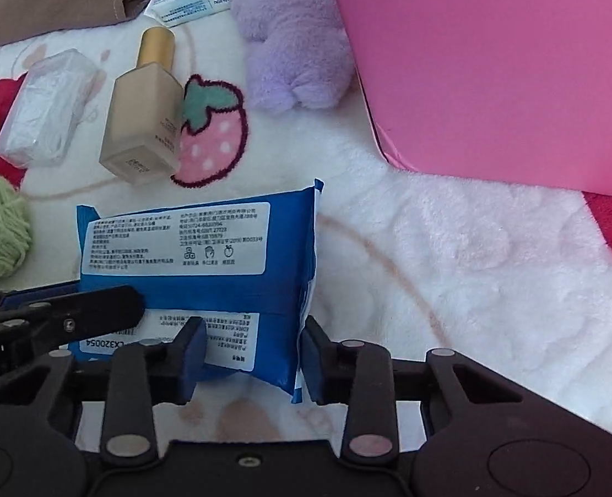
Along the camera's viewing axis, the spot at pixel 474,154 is 0.146 meters out.
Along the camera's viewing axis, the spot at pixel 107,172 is 0.226 meters out.
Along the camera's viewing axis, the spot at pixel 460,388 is 0.077 meters out.
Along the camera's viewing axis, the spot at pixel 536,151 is 0.132 meters out.
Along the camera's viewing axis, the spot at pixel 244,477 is 0.053 meters out.
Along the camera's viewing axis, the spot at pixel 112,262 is 0.167 meters out.
